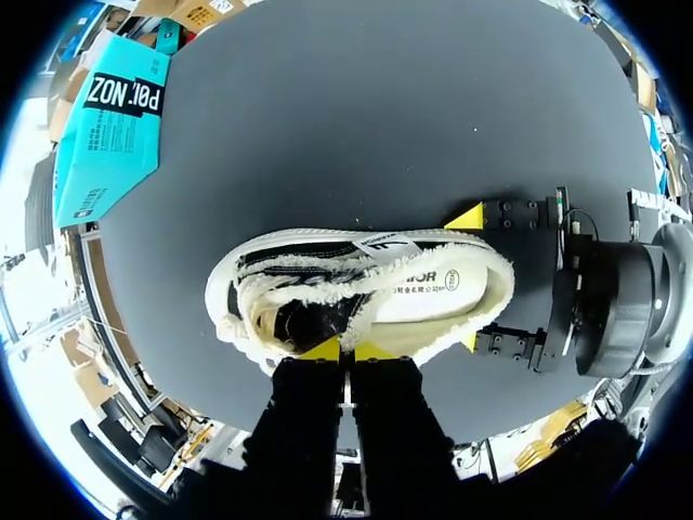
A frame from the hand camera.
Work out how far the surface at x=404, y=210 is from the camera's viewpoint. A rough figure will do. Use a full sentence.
The range from the camera to the surface at x=404, y=210 is 183 mm.
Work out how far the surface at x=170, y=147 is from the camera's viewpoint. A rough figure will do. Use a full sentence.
The range from the camera to the surface at x=170, y=147 is 213 mm.
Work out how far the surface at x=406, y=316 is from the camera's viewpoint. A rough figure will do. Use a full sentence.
The range from the camera to the surface at x=406, y=316 is 175 mm.
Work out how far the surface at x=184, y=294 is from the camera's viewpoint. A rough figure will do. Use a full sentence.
The range from the camera to the surface at x=184, y=294 is 252 mm.
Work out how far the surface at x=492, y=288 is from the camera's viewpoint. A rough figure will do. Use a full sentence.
The range from the camera to the surface at x=492, y=288 is 152 mm.
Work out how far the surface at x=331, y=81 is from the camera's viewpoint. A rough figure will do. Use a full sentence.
The range from the camera to the surface at x=331, y=81 is 168 mm.
